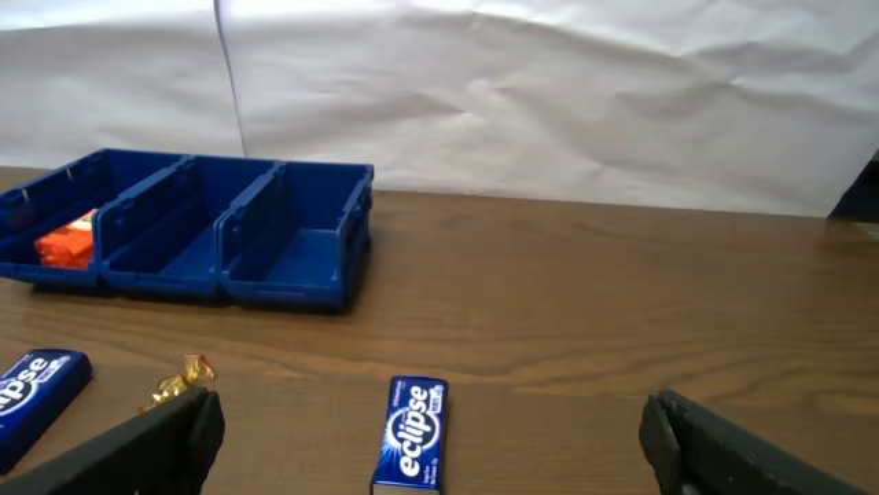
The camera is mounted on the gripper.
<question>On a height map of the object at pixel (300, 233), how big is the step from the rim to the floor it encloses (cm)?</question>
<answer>about 8.0cm</answer>
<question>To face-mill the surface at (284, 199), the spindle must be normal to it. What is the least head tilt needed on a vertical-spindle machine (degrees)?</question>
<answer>about 88°</answer>
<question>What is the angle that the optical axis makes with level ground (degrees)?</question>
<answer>about 30°</answer>
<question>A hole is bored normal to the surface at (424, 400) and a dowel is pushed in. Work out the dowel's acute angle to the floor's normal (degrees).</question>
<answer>about 5°</answer>
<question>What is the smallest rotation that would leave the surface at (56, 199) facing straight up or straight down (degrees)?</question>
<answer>about 88°</answer>
